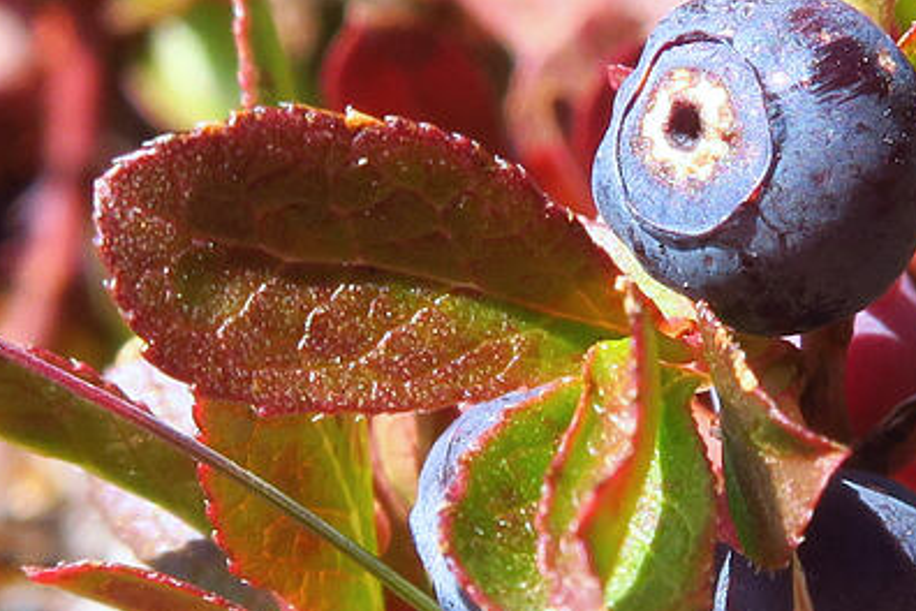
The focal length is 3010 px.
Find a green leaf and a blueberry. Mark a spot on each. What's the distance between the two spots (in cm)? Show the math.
Green leaf: at (348, 264), depth ≈ 7.2 cm
Blueberry: at (771, 158), depth ≈ 6.9 cm
Offset across the image ≈ 1.0 cm
Depth offset = 7.2 - 6.9 = 0.3 cm
Total distance = sqrt(offset across the image^2 + depth offset^2) = sqrt(1.0^2 + 0.3^2) = 1.0 cm
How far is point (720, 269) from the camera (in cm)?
7.0
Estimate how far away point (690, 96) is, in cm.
7.0
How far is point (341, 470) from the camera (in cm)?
8.1
